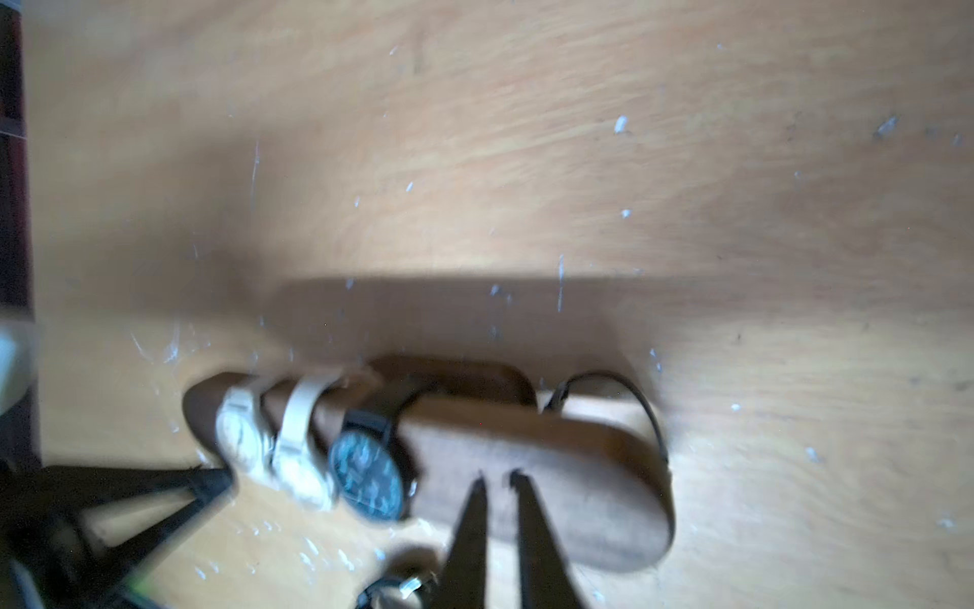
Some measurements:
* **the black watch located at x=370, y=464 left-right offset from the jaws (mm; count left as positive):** +50
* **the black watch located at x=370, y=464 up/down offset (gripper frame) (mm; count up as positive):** -27
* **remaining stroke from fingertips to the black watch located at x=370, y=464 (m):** 0.032
